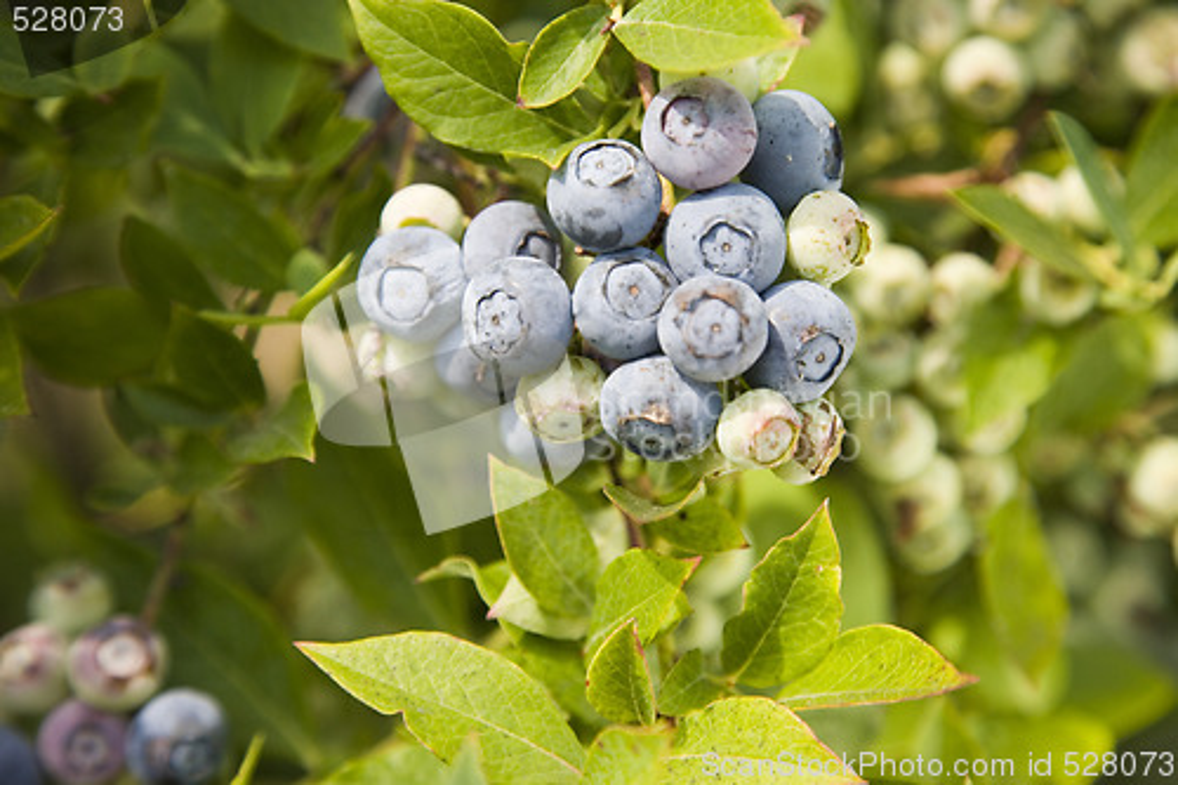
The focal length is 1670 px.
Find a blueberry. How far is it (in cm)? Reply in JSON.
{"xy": [795, 149], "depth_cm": 20.4}
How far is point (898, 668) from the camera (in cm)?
20.7
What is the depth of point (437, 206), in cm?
22.3
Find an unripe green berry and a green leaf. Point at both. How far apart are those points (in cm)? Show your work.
Unripe green berry: at (828, 236), depth ≈ 19.9 cm
Green leaf: at (750, 746), depth ≈ 19.7 cm
Offset across the image ≈ 6.1 cm
Depth offset = 19.9 - 19.7 = 0.2 cm
Distance = √(offset across the image² + depth offset²) = √(6.1² + 0.2²) = 6.1 cm
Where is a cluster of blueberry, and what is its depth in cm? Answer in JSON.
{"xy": [646, 298], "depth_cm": 19.8}
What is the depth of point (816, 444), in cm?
20.3
